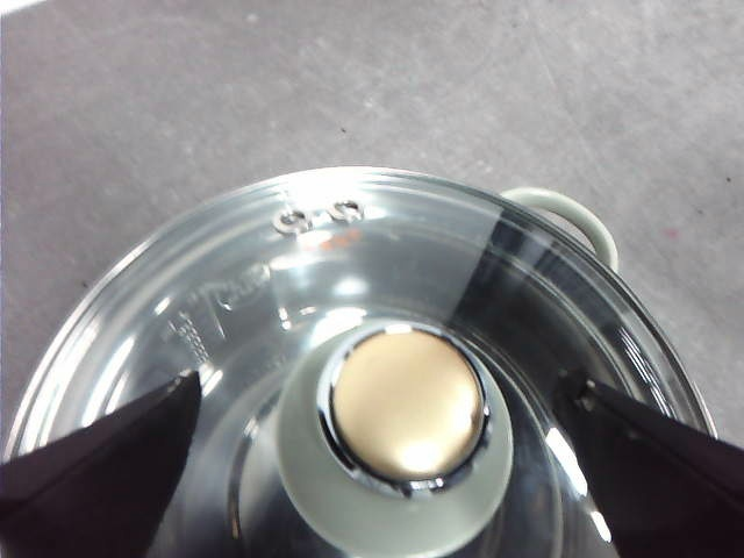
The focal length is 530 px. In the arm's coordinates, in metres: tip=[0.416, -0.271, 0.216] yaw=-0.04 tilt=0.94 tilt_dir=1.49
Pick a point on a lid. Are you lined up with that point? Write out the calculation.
Lid: pixel (424, 419)
Where the gripper would land if lowered vertically: (378, 397)
Offset right in the picture ≈ 0.011 m
Offset up in the picture ≈ -0.006 m
Picture right, in the arm's axes = (cos(yaw), sin(yaw)) = (cos(-0.04), sin(-0.04)) = (0.999, -0.040)
Picture up, in the arm's axes = (-sin(yaw), cos(yaw)) = (0.040, 0.999)
Move = offset right × picture right + offset up × picture up = 0.011 × (0.999, -0.040) + (-0.006) × (0.040, 0.999) = (0.011, -0.006) m
Goal = tip + move = (0.416, -0.271) + (0.011, -0.006) = (0.427, -0.277) m
Distance to move = √(0.011² + (-0.006)²) = 0.013 m
Lined up (within 0.02 m)? 0.013 < 0.02, so yes
